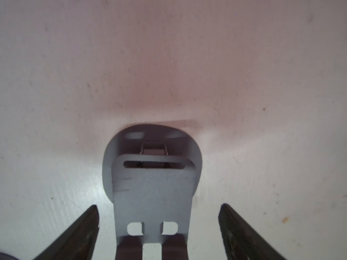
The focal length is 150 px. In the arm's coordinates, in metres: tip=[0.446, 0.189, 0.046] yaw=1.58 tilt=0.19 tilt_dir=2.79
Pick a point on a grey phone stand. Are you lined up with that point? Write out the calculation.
Grey phone stand: at (153, 188)
Where the gripper would land: (160, 196)
Error right in the picture ≈ -0.006 m
Error up in the picture ≈ 0.007 m
Picture right, in the arm's axes = (cos(yaw), sin(yaw)) = (cos(1.58), sin(1.58)) = (-0.009, 1.000)
Picture up, in the arm's axes = (-sin(yaw), cos(yaw)) = (-1.000, -0.009)
Move = error right · picture right + error up · picture up = -0.006 · (-0.009, 1.000) + 0.007 · (-1.000, -0.009) = (-0.007, -0.006) m
Target = tip + move = (0.446, 0.189) + (-0.007, -0.006) = (0.439, 0.183) m
Length of the move = √((-0.007)² + (-0.006)²) = 0.009 m
Lined up (within 0.02 m)? 0.009 < 0.02, so yes
